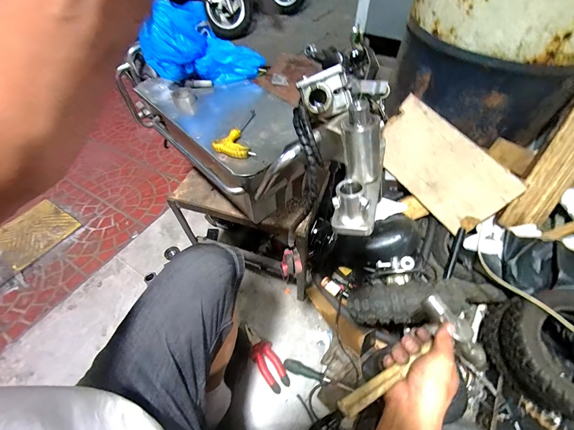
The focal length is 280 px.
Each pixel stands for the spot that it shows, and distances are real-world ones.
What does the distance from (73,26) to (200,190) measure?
503mm

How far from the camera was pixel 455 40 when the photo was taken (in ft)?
2.468

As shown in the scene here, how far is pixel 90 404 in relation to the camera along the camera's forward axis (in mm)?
320

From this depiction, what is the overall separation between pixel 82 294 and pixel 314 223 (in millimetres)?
815

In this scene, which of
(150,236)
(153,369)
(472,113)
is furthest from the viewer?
(150,236)

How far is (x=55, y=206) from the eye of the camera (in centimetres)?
116.4

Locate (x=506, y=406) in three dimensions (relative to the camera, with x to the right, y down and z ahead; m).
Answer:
(0.524, 0.457, 0.657)

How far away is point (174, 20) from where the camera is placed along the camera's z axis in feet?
1.843

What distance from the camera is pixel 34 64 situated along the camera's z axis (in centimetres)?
20.8

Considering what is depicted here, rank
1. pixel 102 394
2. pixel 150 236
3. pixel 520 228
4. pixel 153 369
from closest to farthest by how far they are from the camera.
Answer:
pixel 102 394, pixel 153 369, pixel 520 228, pixel 150 236

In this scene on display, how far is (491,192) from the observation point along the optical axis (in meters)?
0.817

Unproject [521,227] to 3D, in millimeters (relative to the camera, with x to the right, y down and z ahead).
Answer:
(659, 36, 774)

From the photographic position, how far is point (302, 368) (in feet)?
2.495

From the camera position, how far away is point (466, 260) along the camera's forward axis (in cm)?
85.8

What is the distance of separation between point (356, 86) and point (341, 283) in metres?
0.658

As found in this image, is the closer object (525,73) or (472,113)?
(525,73)

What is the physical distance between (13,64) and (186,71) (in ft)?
1.505

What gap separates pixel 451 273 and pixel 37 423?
940 millimetres

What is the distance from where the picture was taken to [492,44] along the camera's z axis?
27.90 inches

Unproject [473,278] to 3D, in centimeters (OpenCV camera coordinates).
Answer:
(57.5, 19.6, 84.6)

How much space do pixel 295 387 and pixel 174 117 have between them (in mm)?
742

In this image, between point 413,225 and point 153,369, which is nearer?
point 153,369

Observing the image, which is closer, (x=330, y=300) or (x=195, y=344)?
(x=195, y=344)
